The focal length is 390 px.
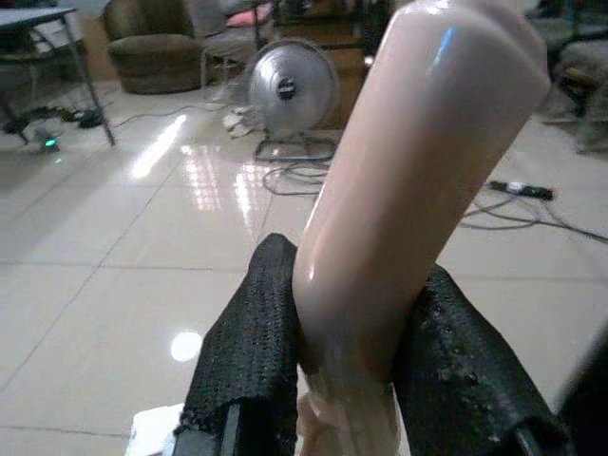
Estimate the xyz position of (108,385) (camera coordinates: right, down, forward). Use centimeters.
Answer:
(-45.5, 37.7, 89.2)

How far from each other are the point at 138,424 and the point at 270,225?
0.723 m

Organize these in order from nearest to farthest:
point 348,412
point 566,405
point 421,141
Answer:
point 421,141 < point 348,412 < point 566,405

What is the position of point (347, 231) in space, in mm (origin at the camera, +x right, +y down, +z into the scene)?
(7, 1, 64)

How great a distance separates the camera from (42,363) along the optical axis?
3.109 feet

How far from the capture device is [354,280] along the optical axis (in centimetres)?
6.4

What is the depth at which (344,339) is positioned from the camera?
7.0 cm

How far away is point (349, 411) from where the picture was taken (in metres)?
0.081

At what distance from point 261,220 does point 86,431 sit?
2.579ft

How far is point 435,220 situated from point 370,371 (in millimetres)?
32

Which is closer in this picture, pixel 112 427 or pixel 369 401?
pixel 369 401

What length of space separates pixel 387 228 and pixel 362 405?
0.041 m

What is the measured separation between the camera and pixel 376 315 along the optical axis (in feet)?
0.220

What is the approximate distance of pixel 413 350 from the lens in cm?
6.6

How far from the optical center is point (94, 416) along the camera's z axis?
0.837 meters

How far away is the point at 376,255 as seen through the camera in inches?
2.45

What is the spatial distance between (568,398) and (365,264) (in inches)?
35.55

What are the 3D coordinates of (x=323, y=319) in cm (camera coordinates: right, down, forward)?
(0.3, 1.7, 6.9)

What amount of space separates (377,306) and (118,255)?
4.421ft

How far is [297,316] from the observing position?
7.1 cm

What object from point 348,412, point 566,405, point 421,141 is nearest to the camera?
point 421,141

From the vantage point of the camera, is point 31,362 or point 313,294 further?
point 31,362
